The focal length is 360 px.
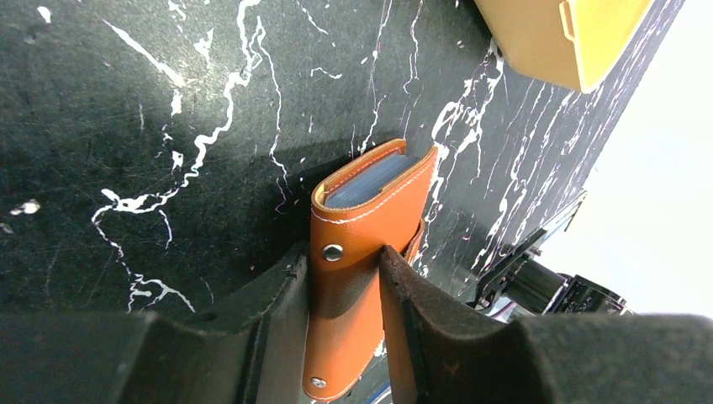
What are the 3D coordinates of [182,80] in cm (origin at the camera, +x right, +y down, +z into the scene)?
(-4.0, -3.0, 8.6)

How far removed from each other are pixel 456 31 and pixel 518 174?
0.657ft

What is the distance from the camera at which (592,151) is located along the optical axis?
0.529 meters

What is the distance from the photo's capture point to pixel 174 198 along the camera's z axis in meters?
0.100

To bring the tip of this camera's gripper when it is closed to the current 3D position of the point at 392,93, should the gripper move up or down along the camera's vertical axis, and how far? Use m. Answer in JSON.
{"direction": "up", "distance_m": 0.062}

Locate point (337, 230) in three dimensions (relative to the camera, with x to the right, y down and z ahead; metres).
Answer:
(-0.004, 0.008, 0.114)

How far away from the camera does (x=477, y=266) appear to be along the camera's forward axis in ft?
1.233

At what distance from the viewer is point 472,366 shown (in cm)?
4.5

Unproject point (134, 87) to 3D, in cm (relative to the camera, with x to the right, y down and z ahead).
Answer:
(-4.8, -2.6, 8.0)

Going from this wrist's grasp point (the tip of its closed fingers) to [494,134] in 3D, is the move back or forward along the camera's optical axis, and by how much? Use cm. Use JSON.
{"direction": "forward", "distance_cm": 8.8}

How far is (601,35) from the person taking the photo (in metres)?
0.191

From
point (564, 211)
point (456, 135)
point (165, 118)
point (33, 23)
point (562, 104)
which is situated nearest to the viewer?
point (33, 23)

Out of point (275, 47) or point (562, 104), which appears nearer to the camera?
point (275, 47)

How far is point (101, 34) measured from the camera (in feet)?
0.234

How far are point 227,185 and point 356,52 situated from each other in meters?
0.060

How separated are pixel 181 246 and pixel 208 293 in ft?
0.084

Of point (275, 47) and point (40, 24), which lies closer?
point (40, 24)

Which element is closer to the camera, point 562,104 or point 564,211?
point 562,104

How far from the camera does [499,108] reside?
223 mm

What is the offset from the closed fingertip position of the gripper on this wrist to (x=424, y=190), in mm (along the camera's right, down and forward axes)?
(34, -24, 5)

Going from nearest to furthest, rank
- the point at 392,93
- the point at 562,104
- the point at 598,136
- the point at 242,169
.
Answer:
1. the point at 242,169
2. the point at 392,93
3. the point at 562,104
4. the point at 598,136

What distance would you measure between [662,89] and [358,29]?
0.633m

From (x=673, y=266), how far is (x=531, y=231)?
306 millimetres

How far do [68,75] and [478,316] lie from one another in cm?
9.5

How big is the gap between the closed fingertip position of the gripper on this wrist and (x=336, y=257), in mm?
29

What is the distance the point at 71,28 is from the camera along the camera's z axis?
0.068m

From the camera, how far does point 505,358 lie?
37mm
